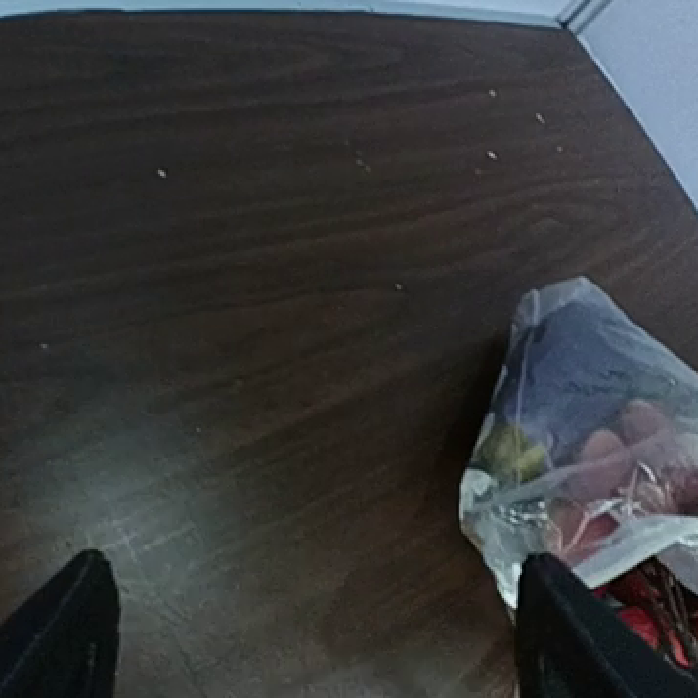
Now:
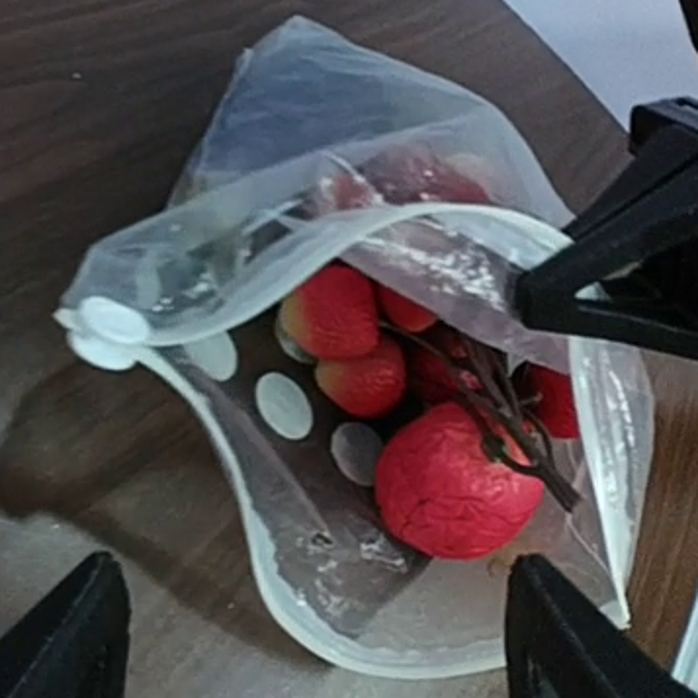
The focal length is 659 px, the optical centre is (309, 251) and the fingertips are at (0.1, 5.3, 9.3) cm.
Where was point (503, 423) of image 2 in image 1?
[675, 632]
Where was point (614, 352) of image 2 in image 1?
out of view
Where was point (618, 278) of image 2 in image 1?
out of view
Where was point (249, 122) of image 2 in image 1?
[551, 383]
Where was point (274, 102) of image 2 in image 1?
[569, 368]
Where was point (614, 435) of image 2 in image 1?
out of view
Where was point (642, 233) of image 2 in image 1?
out of view
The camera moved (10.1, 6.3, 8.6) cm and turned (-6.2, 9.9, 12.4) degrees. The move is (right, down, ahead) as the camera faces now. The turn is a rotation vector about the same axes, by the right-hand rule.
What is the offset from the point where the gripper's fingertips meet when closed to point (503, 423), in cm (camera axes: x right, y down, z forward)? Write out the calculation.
In image 1: (675, 632)
Lens distortion: too large to triangulate
Depth by eye ≈ 22.8 cm
Right of the camera ≈ 7.1 cm
Down from the camera ≈ 6.3 cm
From the fingertips = (right, down, depth) − fingertips = (7.1, 6.3, 22.8) − (0.1, 5.3, 9.3) = (7.0, 1.0, 13.5) cm
Between the fingers? no
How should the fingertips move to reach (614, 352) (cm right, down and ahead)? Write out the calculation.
In image 1: out of view, so can't triangulate
Depth by eye ≈ 18.8 cm
Right of the camera ≈ 9.5 cm
Down from the camera ≈ 3.2 cm
From the fingertips = (right, down, depth) − fingertips = (9.5, 3.2, 18.8) − (0.1, 5.3, 9.3) = (9.4, -2.1, 9.5) cm
Between the fingers? no
